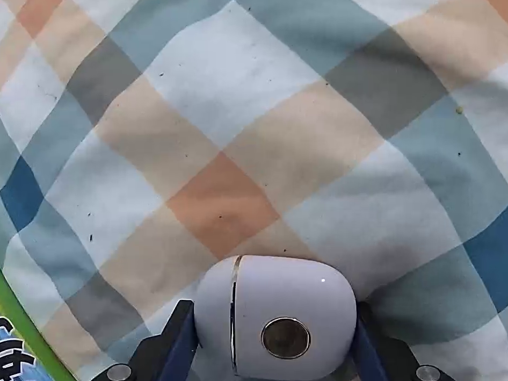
open gripper how much for the small white rounded case in centimeters?
Roughly 5.3cm.
What's the distance from my viewpoint to the plaid cover in centimeters?
Maybe 9.7cm.
